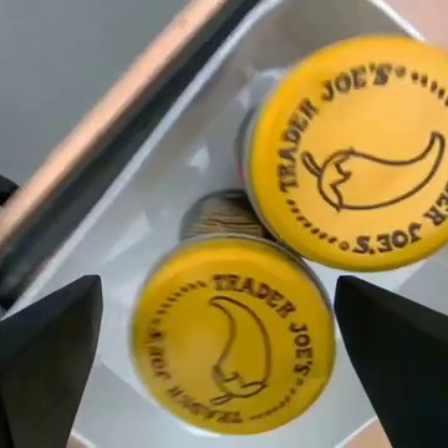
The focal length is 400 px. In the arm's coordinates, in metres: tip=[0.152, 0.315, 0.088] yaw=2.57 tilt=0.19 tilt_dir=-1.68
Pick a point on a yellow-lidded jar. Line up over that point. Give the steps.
Yellow-lidded jar: pixel (233, 335)
Where the gripper would land: (220, 298)
Gap right in the image ≈ 0.003 m
Gap up in the image ≈ -0.001 m
Image right, in the arm's axes = (cos(yaw), sin(yaw)) = (cos(2.57), sin(2.57)) = (-0.841, 0.541)
Image up, in the arm's axes = (-sin(yaw), cos(yaw)) = (-0.541, -0.841)
Move = gap right × image right + gap up × image up = 0.003 × (-0.841, 0.541) + (-0.001) × (-0.541, -0.841) = (-0.002, 0.002) m
New position = tip + move = (0.152, 0.315) + (-0.002, 0.002) = (0.150, 0.317) m
Length of the move = √((-0.002)² + 0.002²) = 0.003 m
Already lined up (within 0.02 m)? 0.003 < 0.02, so yes
